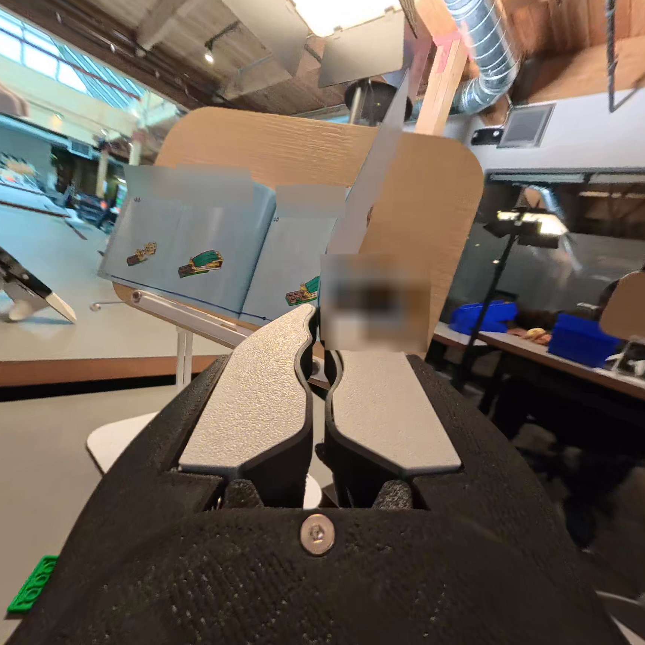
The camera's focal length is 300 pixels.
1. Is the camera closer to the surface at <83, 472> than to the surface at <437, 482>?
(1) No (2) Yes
(1)
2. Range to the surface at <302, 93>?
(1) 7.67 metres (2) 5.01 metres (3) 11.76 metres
(2)
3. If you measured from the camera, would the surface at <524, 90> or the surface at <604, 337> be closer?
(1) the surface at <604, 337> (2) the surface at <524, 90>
(1)
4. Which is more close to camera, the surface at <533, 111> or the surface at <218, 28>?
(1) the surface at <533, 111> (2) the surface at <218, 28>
(1)
